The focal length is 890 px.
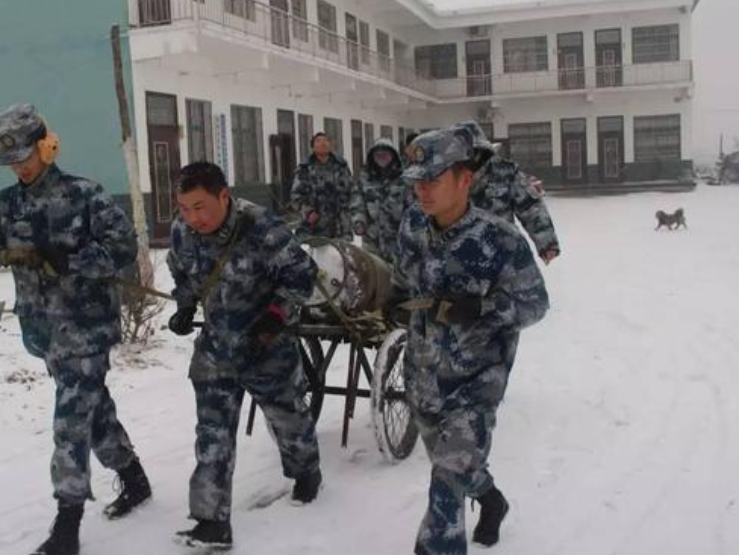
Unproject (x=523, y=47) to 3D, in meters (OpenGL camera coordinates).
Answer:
(6.07, 9.08, -35.58)

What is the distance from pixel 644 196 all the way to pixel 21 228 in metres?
30.1

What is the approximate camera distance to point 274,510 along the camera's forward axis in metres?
4.36

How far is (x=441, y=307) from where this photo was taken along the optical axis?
3.26 meters

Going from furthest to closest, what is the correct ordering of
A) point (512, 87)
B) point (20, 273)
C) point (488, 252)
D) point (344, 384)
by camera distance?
point (512, 87), point (344, 384), point (20, 273), point (488, 252)

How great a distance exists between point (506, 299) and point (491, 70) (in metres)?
33.5

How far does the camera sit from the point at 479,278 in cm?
333

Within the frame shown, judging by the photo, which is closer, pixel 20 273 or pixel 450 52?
pixel 20 273

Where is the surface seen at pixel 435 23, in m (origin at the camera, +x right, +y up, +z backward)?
(2.48, 9.60, -33.84)

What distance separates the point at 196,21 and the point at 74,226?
1215cm

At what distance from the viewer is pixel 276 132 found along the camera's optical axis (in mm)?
21691

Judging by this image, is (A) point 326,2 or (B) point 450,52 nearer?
(A) point 326,2

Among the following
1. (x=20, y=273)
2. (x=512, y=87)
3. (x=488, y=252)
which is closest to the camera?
(x=488, y=252)

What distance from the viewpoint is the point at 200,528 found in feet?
12.5

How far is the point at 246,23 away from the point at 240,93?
165cm

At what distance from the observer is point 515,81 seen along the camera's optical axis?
34648 mm

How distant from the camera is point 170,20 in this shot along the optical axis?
15.8 meters

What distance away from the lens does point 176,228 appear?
4.01 meters

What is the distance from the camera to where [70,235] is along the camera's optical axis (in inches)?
153

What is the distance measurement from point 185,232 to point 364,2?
26.2 m

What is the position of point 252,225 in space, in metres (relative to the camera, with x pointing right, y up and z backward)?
(-0.52, 0.23, -3.91)

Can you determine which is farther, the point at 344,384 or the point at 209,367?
the point at 344,384

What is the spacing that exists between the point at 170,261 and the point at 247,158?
16721 millimetres
